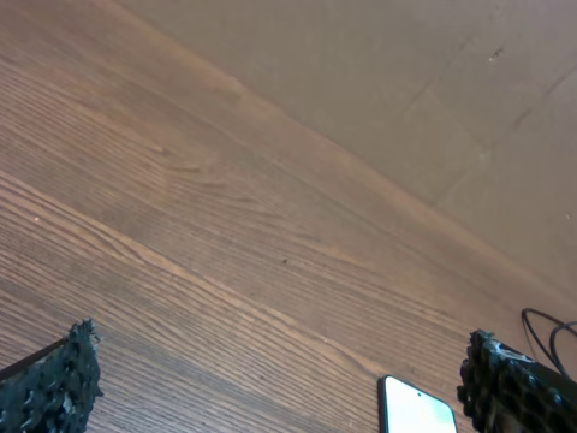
What translation, sideways and vertical only, points the jaws at the phone, in centimetres? Roughly is fine. -> Right: 11 cm, then down: 21 cm
Depth reading at the phone, in centimetres? Roughly is fine. -> 31 cm
